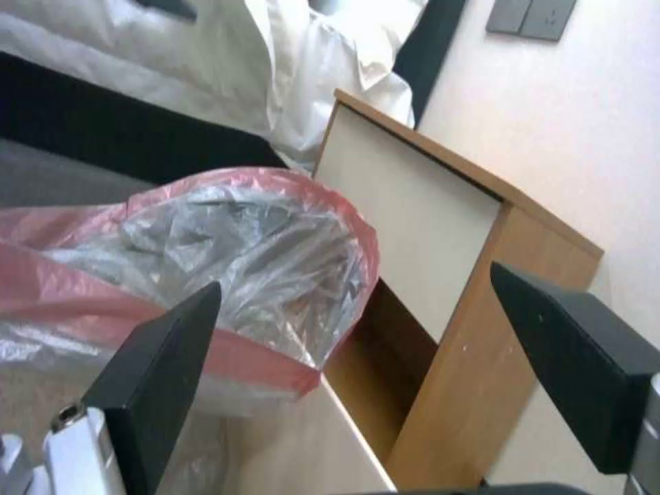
Length of the straight line joining the spot at x=463, y=194 and the spot at x=457, y=381 (cm)? Reply in plain English.
Around 19.2 cm, point to point.

Tell me the distance between the spot at x=651, y=225 and the spot at x=449, y=232. Answer in cm. Reply in plain English.
Somewhere around 37.0 cm.

Please determine how far apart the spot at x=489, y=83 and the spot at x=249, y=66 are. Answer in cm. Reply in plain English.
Looks like 55.1 cm.

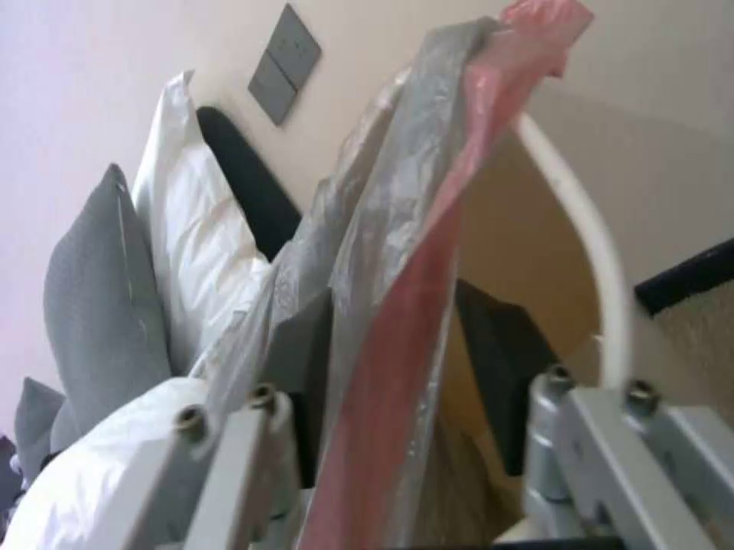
Length of the straight line joining the spot at x=393, y=37 and the spot at x=93, y=395 (cm)? Reply in plain English.
Around 71.3 cm, point to point.

Tell me the distance between the spot at x=120, y=48 and the spot at x=225, y=240. Answer in cm. Reply in plain English.
Somewhere around 45.6 cm.

Please determine how far apart the spot at x=110, y=185 and the spot at x=32, y=511 are. Answer in cm. Reply in plain English.
Looks like 47.3 cm.

